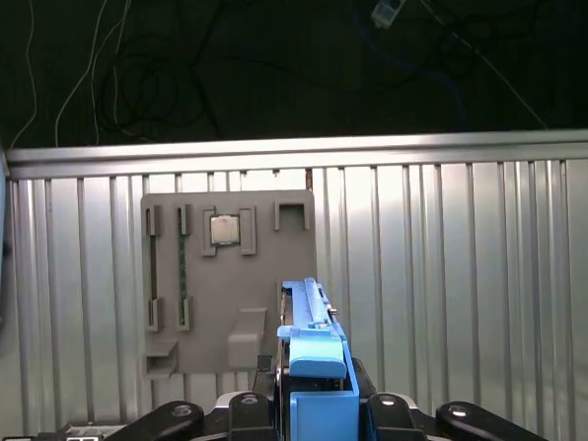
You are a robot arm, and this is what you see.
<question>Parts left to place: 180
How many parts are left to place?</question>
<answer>180 parts</answer>
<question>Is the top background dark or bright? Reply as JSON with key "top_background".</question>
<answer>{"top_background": "dark"}</answer>
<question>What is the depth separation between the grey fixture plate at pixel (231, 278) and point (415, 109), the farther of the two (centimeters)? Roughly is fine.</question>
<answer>86 centimetres</answer>
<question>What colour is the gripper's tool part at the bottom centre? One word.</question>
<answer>Blue</answer>
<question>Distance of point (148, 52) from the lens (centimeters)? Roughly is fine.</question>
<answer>130 centimetres</answer>
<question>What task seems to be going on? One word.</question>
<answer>Assembly</answer>
